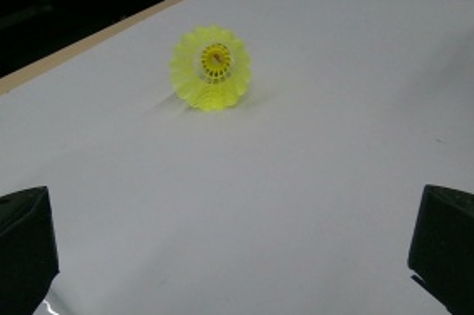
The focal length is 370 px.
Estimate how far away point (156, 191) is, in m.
0.238
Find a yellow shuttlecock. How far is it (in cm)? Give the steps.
Position in the image: (211, 74)
Edges: (205, 28), (214, 109)
Size in pixels = √((214 - 205)² + (109 - 28)²) = 81 px
Physical size ≈ 6.2 cm
Distance = focal length × physical size / size in pixels = 370 × 6.2 / 81 = 28.3 cm
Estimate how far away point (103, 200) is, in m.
0.239
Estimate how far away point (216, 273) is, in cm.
18.9
